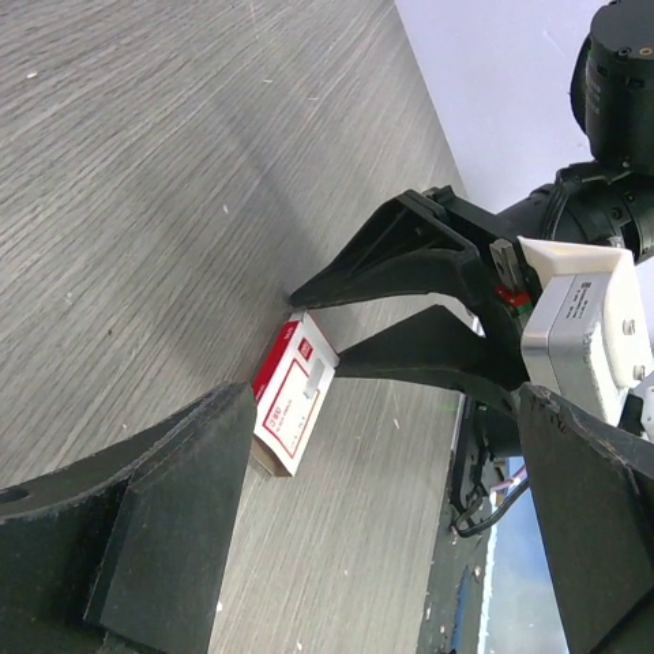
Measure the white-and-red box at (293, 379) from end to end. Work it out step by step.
Actual span ≈ 7.8 cm
Endpoints: (261, 462), (315, 324)
Span in the image = √((315 - 261)² + (462 - 324)²) = 148 px
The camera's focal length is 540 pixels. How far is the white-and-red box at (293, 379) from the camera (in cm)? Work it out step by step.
Distance from the camera = focal length · actual span / span in the image = 540 · 7.8 / 148 = 28.5 cm
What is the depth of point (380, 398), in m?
0.364
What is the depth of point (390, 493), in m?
0.355
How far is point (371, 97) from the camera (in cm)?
42.7
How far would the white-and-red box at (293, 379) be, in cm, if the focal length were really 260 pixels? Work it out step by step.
Distance from the camera = focal length · actual span / span in the image = 260 · 7.8 / 148 = 13.7 cm
